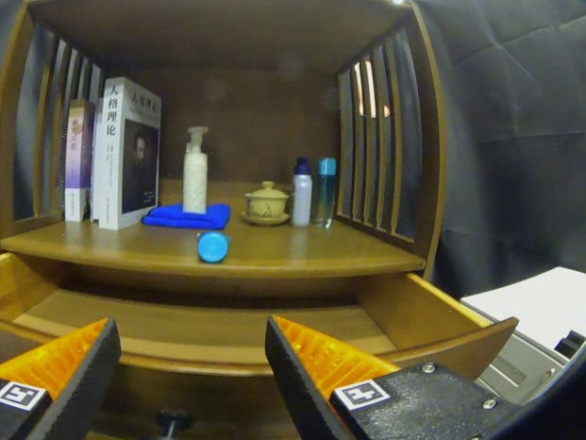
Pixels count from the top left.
**Question:** Can you tell how much farther the camera is from the countertop @ <334, 250> than from the small blue cylinder @ <211, 246>? Use cm. Number only.
**Answer:** 9.5

**Question:** Range to the folded blue cloth @ <188, 217>? Use cm. Number only.
**Answer:** 48.6

**Question:** Identify whichever of point <8, 281> and point <276, 102> lies farther from the camera.
**Answer:** point <276, 102>

**Question:** Distance, the white pump bottle @ <195, 171> to the small blue cylinder @ <211, 246>? Use cm. Number only.
**Answer:** 26.1

**Question:** Which one is more in the foreground, point <100, 103> or the small lidded cup @ <266, 203>?
**Answer:** point <100, 103>

**Question:** Is the distance from the camera to the white pump bottle @ <195, 171> smaller than the distance from the camera to point <385, 249>?
**Answer:** no

**Question:** whether point <275, 348> is farther from the viewer than point <71, 280>
**Answer:** no

